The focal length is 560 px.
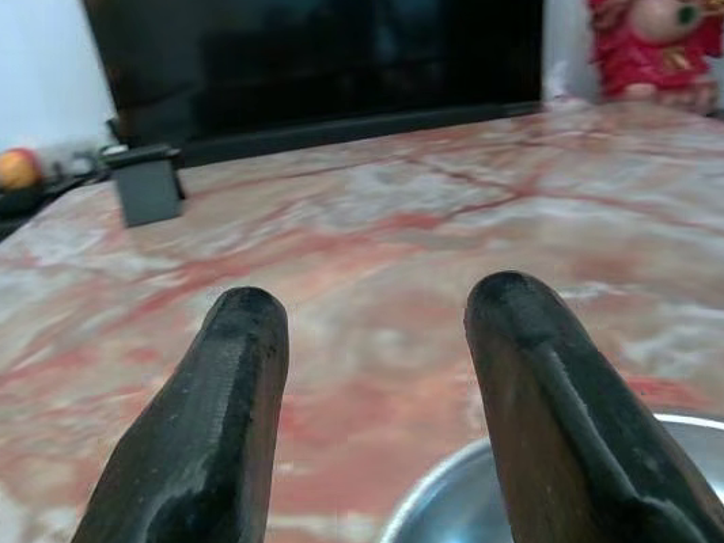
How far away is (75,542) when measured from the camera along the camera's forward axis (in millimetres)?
64

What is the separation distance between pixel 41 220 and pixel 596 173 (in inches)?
26.38

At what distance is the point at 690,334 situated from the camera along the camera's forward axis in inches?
12.21

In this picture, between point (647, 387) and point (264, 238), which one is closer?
point (647, 387)

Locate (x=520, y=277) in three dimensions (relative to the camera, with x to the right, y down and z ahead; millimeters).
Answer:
(30, 1, 105)

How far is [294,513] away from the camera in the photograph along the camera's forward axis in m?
0.233

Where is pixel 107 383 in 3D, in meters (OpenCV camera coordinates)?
(-0.161, 0.071, 0.338)

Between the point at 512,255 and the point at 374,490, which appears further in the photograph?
the point at 512,255

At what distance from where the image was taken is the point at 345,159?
2.467 feet

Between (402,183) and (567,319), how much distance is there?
0.539 meters

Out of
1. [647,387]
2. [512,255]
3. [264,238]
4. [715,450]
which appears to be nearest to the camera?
[715,450]

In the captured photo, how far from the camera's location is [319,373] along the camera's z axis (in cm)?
32.0

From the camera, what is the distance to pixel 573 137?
0.701m

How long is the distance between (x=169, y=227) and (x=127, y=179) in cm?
8.0

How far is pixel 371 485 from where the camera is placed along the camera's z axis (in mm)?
241

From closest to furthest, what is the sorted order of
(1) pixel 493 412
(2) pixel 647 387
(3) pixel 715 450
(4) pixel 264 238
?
(1) pixel 493 412 < (3) pixel 715 450 < (2) pixel 647 387 < (4) pixel 264 238

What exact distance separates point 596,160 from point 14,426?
583 mm

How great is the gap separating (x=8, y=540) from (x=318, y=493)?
0.142 m

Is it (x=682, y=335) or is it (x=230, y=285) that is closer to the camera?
(x=682, y=335)

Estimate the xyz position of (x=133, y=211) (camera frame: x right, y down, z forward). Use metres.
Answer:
(-0.259, -0.068, 0.611)

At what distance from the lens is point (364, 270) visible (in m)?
0.432

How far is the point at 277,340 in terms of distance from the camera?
9.2 centimetres

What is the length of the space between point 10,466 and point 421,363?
230 millimetres
